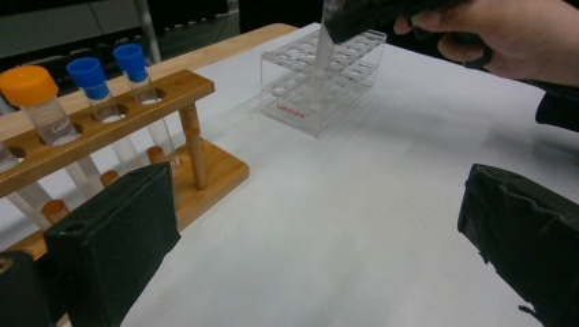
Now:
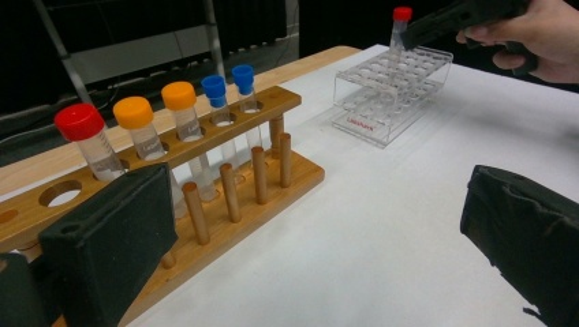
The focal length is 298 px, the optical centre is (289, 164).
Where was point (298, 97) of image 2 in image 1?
[210, 83]
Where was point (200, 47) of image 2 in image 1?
[126, 21]
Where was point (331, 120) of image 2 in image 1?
[260, 107]
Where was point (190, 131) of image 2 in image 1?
[56, 132]
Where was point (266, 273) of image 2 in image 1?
[176, 296]
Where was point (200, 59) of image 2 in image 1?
[130, 35]
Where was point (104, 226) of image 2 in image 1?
on the gripper
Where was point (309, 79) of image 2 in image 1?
[241, 60]
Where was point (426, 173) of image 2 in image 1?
[359, 163]
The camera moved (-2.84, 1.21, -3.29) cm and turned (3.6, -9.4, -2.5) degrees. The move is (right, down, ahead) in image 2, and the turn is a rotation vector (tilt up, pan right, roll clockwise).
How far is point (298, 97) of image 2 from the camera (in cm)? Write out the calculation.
Match in image 1: (210, 83)
Lens distortion: small
Corrected for the turn = (210, 83) rotated by (-3.6, 9.4, 2.5) degrees = (264, 103)
Disparity in x = 264 - 298 = -34 px
Pixels from centre = 264 - 289 = -25 px
Depth = (focal length × move right - pixels from centre × move ahead) / disparity = (298 × (-2.84) - (-25) × (-3.29)) / (-34) = (-846.32 - 82.25) / (-34) = -928.57 / (-34) = 27.3 cm
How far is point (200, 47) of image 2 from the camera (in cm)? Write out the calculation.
Match in image 1: (126, 21)
Lens distortion: small
Corrected for the turn = (126, 21) rotated by (-3.6, 9.4, 2.5) degrees = (193, 47)
Disparity in x = 193 - 200 = -7 px, too small to triangulate
Depth ≈ 173.6 cm
